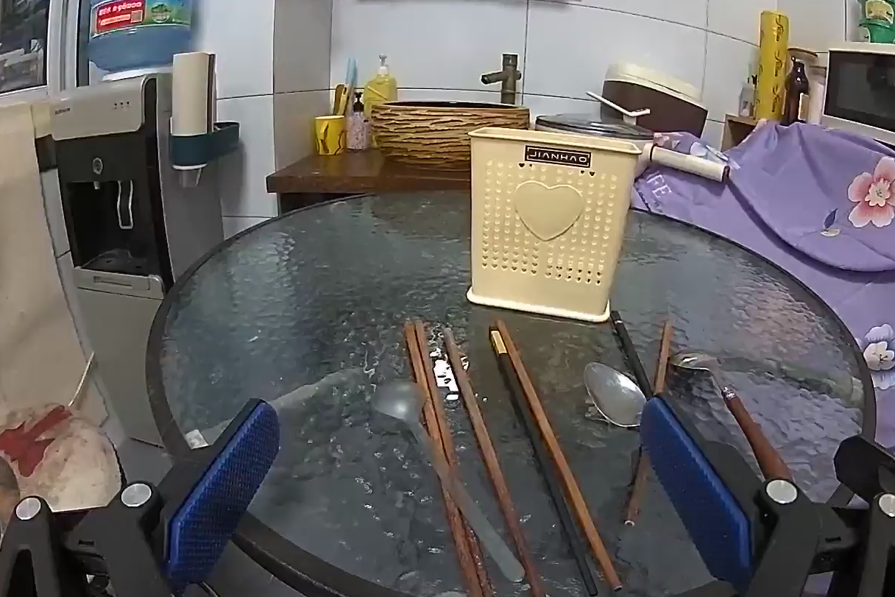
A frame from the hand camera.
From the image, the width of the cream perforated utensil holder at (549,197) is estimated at 13.0 centimetres.
